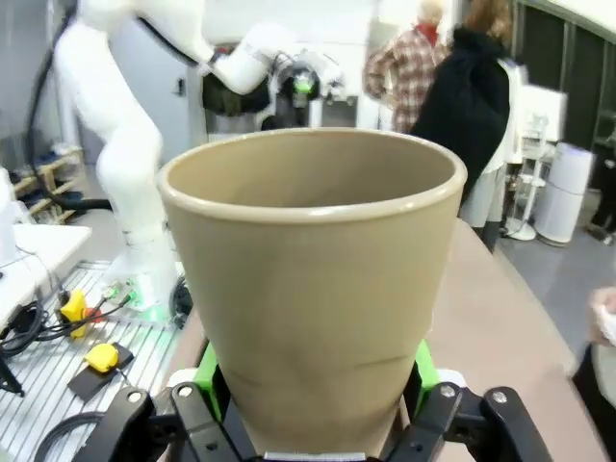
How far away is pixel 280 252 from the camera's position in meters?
0.062

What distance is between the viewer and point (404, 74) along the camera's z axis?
1824 millimetres

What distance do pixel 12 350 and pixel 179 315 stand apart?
16.19 inches

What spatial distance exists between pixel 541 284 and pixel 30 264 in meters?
2.776

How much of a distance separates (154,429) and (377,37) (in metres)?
4.200

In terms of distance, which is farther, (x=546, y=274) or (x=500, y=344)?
(x=546, y=274)

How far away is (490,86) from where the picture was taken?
1.319 m

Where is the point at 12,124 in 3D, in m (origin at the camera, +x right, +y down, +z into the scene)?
(-2.658, -1.083, 2.342)

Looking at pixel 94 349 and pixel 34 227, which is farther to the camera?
pixel 34 227

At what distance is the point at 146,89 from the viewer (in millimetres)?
3627

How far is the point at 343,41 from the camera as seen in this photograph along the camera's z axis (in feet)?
11.630

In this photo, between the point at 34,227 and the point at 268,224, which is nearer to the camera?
the point at 268,224

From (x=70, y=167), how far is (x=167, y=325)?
3.271m

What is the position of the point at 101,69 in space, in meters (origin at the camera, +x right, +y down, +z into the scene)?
(-0.347, -0.303, 0.500)

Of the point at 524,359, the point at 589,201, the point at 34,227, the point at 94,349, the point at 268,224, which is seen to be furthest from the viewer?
the point at 589,201

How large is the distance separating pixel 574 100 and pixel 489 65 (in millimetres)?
3792

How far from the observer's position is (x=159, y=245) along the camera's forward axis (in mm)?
705

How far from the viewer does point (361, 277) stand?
6.5 cm

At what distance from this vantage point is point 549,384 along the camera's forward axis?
353mm

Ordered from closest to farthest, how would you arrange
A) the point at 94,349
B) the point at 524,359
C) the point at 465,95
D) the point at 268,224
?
1. the point at 268,224
2. the point at 524,359
3. the point at 94,349
4. the point at 465,95

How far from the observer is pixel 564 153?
228.0cm

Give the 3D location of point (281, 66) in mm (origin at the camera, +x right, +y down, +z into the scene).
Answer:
(-35, -355, 655)

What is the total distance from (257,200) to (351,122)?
4172 mm
